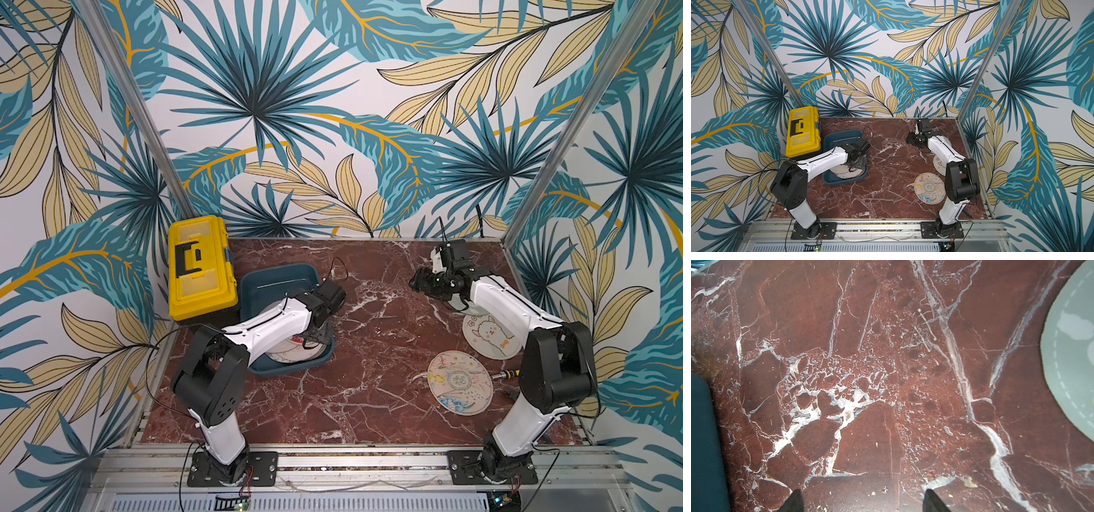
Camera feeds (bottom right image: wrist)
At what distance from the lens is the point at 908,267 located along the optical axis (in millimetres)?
219

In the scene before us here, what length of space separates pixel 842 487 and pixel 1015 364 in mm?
214

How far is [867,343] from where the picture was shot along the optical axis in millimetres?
226

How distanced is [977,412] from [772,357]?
267 millimetres

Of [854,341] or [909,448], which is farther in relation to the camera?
[854,341]

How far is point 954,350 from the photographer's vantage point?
0.20 m

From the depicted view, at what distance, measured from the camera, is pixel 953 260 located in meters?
0.21

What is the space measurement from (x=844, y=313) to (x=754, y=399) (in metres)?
0.18

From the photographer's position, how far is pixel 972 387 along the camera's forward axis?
0.651 feet

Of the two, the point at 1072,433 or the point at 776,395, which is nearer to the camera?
the point at 1072,433

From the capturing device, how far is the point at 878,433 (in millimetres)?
218

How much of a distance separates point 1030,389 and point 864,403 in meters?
0.15

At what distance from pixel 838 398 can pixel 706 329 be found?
0.988ft

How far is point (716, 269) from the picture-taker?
0.30 meters

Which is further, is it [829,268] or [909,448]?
[829,268]

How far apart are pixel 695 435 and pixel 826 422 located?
0.20 metres

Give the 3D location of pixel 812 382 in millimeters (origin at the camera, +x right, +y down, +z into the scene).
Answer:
(-105, -4, 242)

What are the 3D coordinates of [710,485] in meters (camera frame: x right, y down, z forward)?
(-0.259, 0.133, 0.238)

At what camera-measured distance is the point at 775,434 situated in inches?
9.97

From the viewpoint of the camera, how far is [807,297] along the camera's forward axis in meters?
0.25

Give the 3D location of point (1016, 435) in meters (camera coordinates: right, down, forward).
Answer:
(0.105, 0.040, 0.189)
